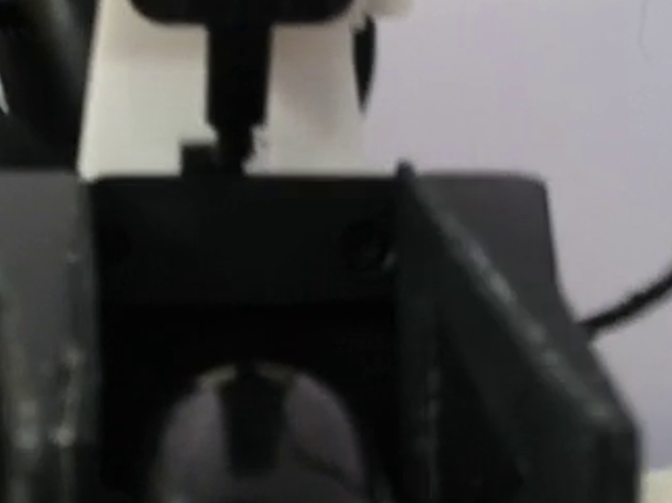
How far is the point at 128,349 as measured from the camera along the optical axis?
0.158m

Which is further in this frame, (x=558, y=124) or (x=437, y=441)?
(x=558, y=124)

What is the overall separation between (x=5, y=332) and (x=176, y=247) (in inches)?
2.18

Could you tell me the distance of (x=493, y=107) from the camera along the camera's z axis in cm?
67.6

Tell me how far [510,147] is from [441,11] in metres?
0.099

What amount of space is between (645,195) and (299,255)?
1.896 ft

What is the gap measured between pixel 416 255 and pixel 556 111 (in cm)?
55.1

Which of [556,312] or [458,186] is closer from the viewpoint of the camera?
[556,312]

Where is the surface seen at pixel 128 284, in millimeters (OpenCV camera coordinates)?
(-30, 5, 152)

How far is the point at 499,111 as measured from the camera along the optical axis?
2.220 feet

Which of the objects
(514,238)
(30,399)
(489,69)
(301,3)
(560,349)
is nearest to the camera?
(30,399)

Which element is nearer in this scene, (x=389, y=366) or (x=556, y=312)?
(x=556, y=312)

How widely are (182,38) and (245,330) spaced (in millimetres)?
88

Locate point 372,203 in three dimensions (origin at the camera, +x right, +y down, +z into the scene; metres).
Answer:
(0.005, -0.007, 0.159)

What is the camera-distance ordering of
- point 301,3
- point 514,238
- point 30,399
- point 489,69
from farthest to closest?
point 489,69 > point 301,3 > point 514,238 > point 30,399

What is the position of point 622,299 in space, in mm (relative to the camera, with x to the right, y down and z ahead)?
(195, 33, 720)

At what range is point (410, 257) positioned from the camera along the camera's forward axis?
0.153m

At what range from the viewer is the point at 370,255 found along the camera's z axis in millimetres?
160

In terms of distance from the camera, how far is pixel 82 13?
232 mm

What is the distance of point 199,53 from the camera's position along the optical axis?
8.84 inches

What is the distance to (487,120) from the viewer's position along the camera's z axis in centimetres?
67.9

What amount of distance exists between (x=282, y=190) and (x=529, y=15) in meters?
0.535

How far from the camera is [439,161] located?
27.06 inches
